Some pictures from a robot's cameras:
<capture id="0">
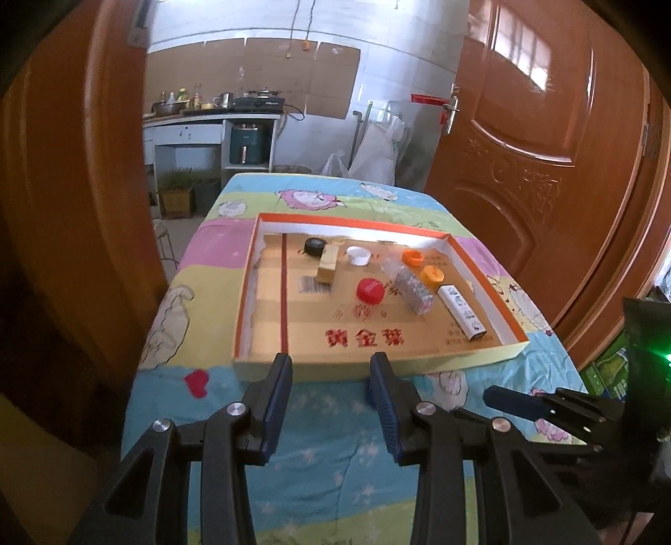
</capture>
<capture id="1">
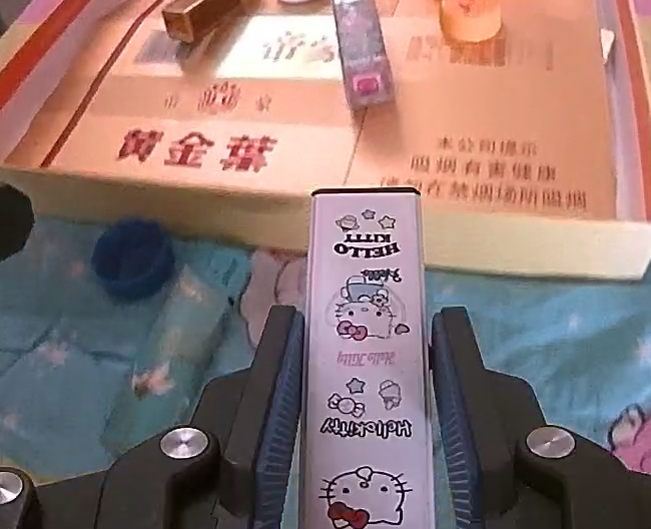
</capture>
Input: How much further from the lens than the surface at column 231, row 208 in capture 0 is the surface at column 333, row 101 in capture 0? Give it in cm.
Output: Roughly 122.3 centimeters farther from the camera.
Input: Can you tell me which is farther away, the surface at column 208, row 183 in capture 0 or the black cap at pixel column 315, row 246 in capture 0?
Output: That would be the surface at column 208, row 183 in capture 0.
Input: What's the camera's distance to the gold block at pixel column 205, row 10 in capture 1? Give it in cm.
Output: Around 29.4 centimeters.
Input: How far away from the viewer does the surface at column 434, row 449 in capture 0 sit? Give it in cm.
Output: Around 5.8 centimeters.
